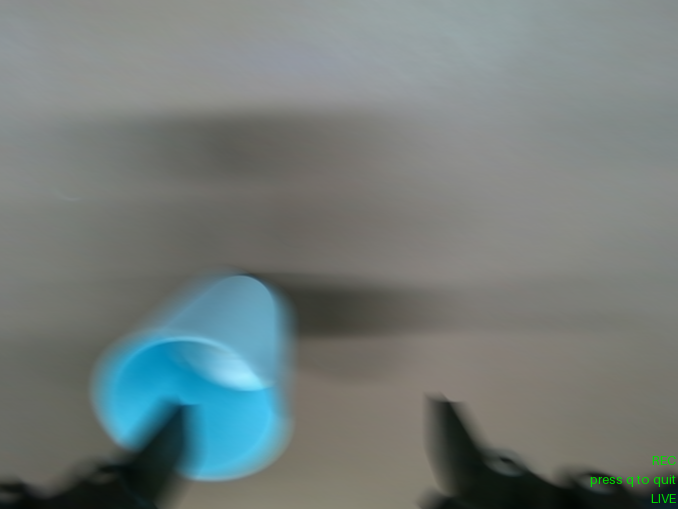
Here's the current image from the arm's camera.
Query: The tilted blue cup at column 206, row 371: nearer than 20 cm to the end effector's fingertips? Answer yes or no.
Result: Yes
